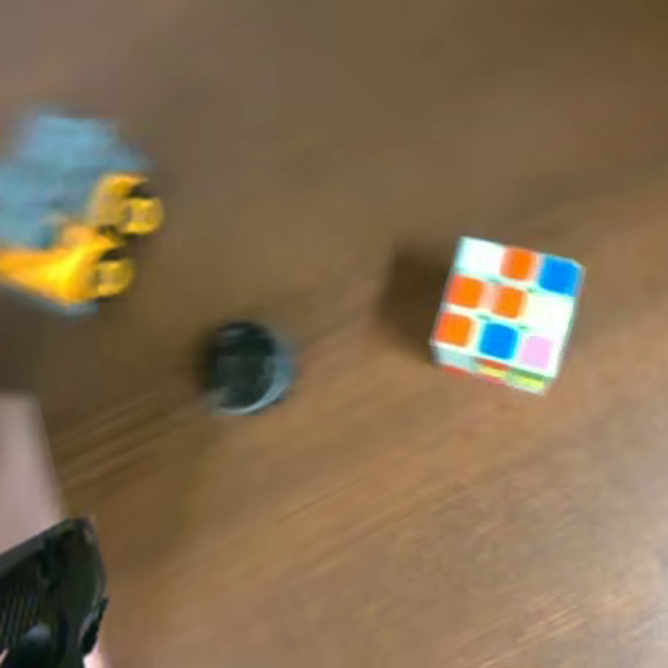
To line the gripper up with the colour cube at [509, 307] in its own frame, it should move 5.4cm right and 3.3cm down.
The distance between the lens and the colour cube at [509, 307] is 27.7cm.
